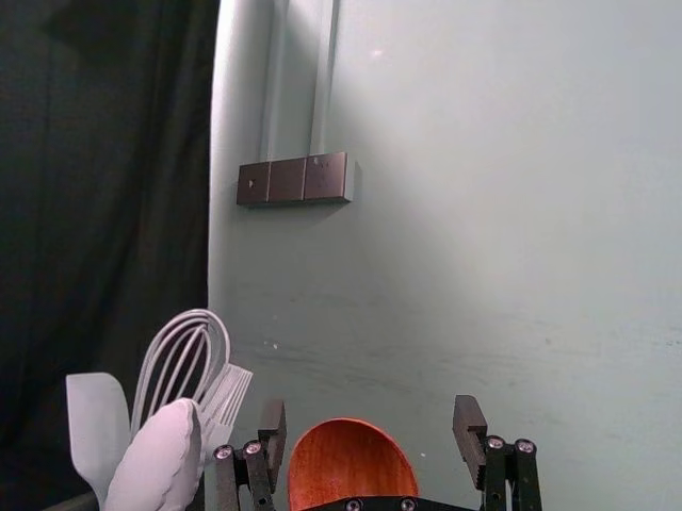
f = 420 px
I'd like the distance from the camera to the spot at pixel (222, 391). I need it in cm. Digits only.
23.5
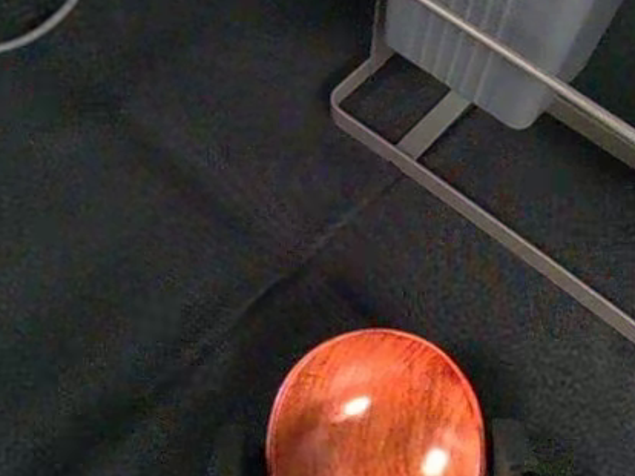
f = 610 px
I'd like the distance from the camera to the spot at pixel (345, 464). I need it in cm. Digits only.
16.4
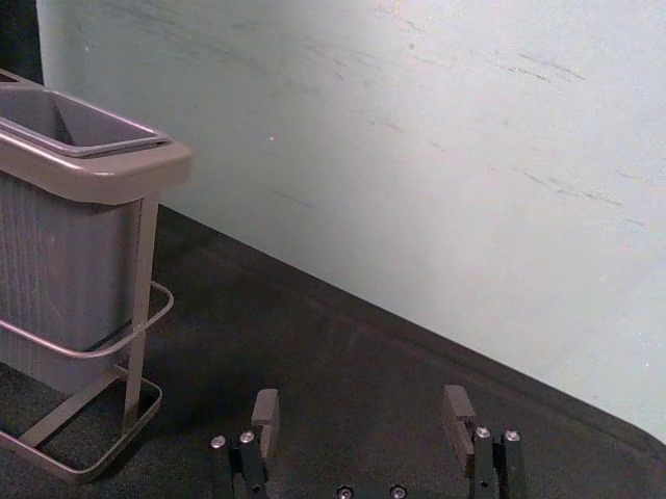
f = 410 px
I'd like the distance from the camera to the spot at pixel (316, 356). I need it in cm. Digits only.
33.3
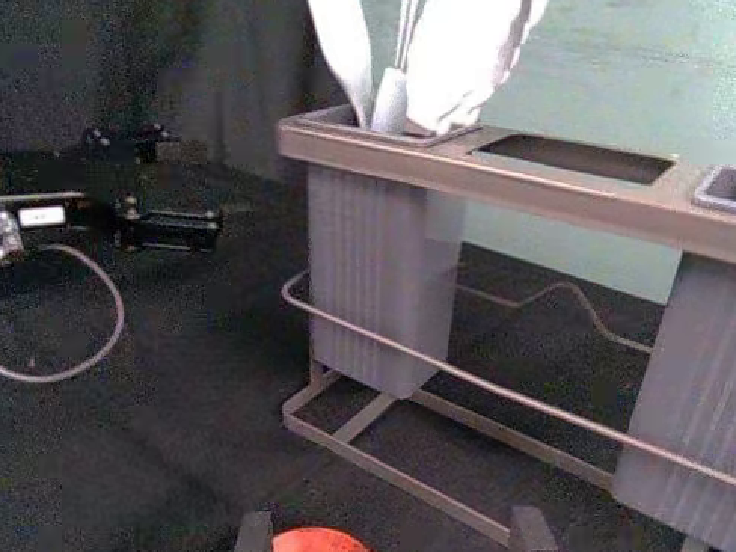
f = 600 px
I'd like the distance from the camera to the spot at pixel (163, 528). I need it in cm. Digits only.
25.6
